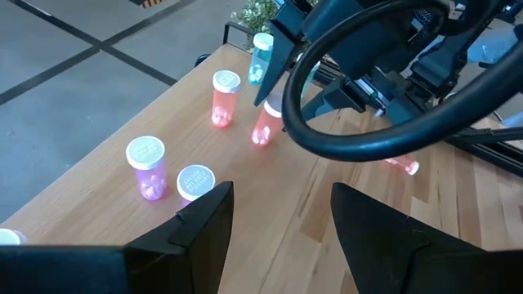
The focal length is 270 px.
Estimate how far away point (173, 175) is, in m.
0.251
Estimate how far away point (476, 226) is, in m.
0.476
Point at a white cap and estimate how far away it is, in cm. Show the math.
Location: (145, 148)
Edge pixels: (126, 152), (164, 152)
Size in pixels = 164 - 126 = 38 px
Physical size ~ 2.6 cm
Depth = focal length * physical size / size in pixels = 270 * 2.6 / 38 = 18.5 cm
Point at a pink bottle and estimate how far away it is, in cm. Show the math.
Location: (225, 78)
Edge pixels: (214, 98), (236, 99)
Size in pixels = sqrt((236 - 214)**2 + (99 - 98)**2) = 22 px
Physical size ~ 2.2 cm
Depth = focal length * physical size / size in pixels = 270 * 2.2 / 22 = 27.0 cm
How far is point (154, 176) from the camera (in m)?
0.205
